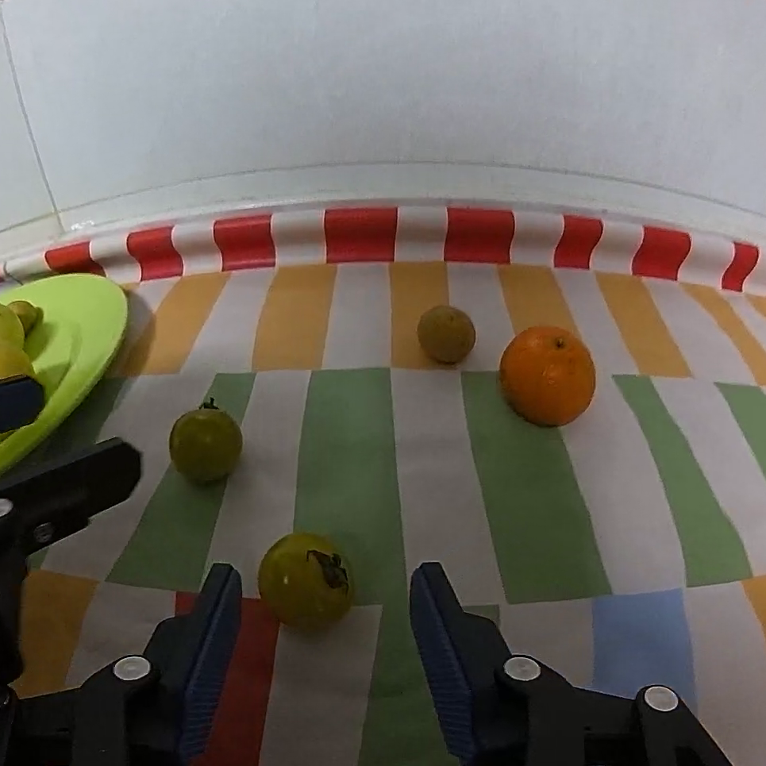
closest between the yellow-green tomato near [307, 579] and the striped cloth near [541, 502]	The yellow-green tomato
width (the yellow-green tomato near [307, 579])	26mm
